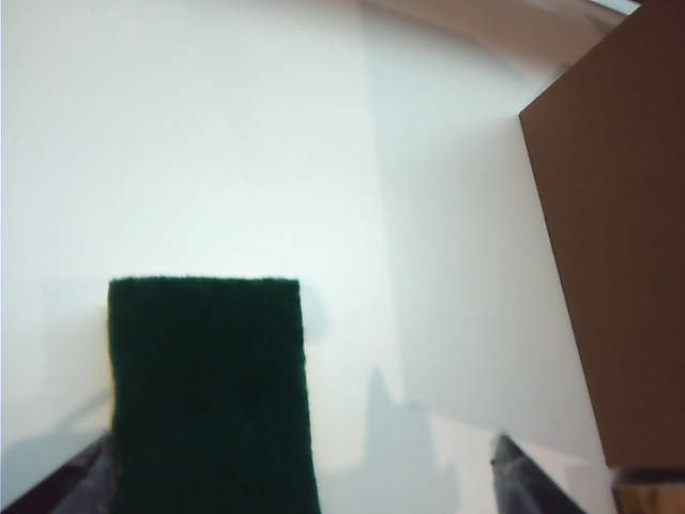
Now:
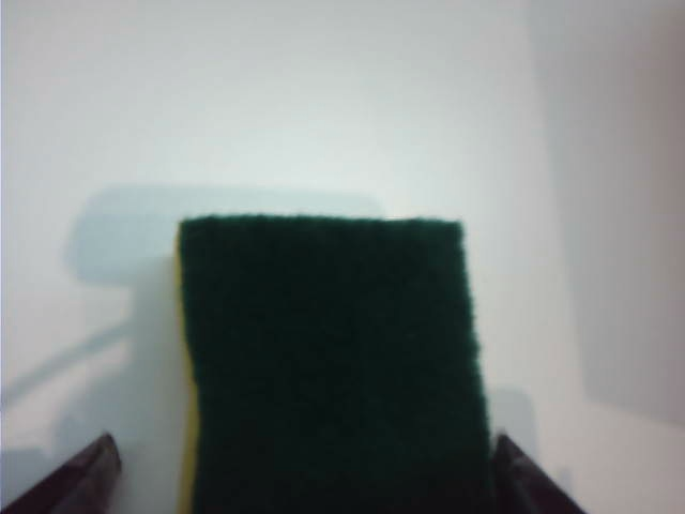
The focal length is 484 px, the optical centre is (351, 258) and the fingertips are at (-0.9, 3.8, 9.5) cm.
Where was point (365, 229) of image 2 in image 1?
[233, 285]
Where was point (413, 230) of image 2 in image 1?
[266, 285]
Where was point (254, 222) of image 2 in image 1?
[158, 281]
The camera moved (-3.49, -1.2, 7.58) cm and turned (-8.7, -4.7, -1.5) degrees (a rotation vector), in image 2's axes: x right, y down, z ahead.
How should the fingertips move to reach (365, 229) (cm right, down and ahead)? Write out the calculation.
Match in image 1: (233, 285)
Lens distortion: small
Corrected for the turn = (233, 285) rotated by (8.7, 4.7, 1.5) degrees = (274, 209)
Shift in x = 274 - 365 = -91 px
Pixels from centre = 274 - 351 = -77 px
Depth = (focal length × move right - pixels from centre × move ahead) / shift = (484 × (-3.49) - (-77) × 7.58) / (-91) = (-1689.16 - (-583.66)) / (-91) = -1105.5 / (-91) = 12.1 cm
Right of the camera = (x - centre x) × depth / focal length = (365 - 351) × 12.1 / 484 = 0.4 cm
Down from the camera = (y - centre y) × depth / focal length = (229 - 258) × 12.1 / 484 = -0.7 cm
Offset = (right, down, depth) - fingertips = (0.4, -0.7, 12.1) - (-0.9, 3.8, 9.5) = (1.3, -4.5, 2.6) cm
Between the fingers? no
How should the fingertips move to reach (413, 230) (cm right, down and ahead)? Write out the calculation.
Match in image 1: (266, 285)
Lens distortion: small
Corrected for the turn = (266, 285) rotated by (8.7, 4.7, 1.5) degrees = (307, 210)
Shift in x = 307 - 413 = -106 px
Pixels from centre = 307 - 351 = -44 px
Depth = (focal length × move right - pixels from centre × move ahead) / shift = (484 × (-3.49) - (-44) × 7.58) / (-106) = (-1689.16 - (-333.52)) / (-106) = -1355.64 / (-106) = 12.8 cm
Right of the camera = (x - centre x) × depth / focal length = (413 - 351) × 12.8 / 484 = 1.6 cm
Down from the camera = (y - centre y) × depth / focal length = (230 - 258) × 12.8 / 484 = -0.7 cm
Offset = (right, down, depth) - fingertips = (1.6, -0.7, 12.8) - (-0.9, 3.8, 9.5) = (2.5, -4.5, 3.3) cm
Between the fingers? no
